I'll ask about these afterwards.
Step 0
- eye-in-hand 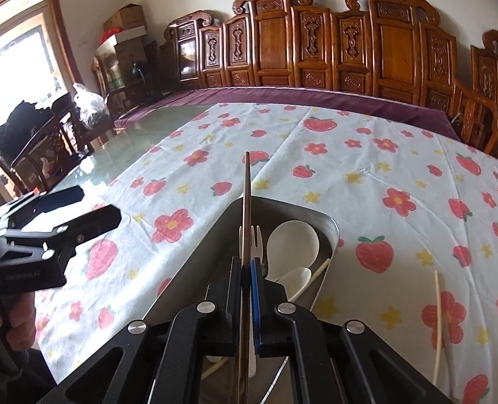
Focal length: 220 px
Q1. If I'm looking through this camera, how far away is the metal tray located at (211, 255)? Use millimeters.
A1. 232

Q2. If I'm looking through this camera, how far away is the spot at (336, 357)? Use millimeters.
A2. 62

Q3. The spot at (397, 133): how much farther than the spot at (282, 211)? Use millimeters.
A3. 173

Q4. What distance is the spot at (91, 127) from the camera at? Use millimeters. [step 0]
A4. 1354

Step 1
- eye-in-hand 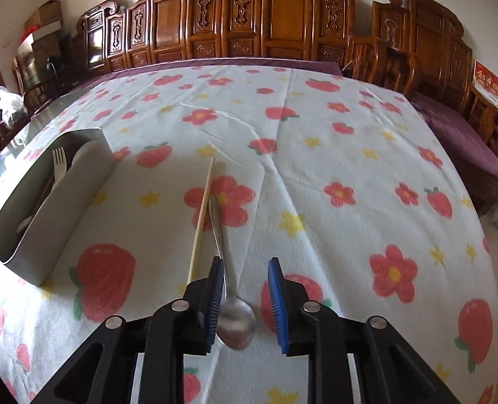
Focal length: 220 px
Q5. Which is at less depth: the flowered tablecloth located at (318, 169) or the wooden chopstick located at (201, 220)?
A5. wooden chopstick

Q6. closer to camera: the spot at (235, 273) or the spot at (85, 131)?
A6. spot at (235, 273)

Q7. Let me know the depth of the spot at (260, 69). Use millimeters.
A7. 497

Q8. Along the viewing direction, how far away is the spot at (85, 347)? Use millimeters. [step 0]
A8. 178

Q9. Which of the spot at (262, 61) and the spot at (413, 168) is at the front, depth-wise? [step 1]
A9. spot at (413, 168)

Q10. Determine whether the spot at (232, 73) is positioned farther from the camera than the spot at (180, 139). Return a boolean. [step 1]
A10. true

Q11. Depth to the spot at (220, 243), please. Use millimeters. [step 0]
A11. 243

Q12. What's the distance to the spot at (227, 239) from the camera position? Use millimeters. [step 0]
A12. 253

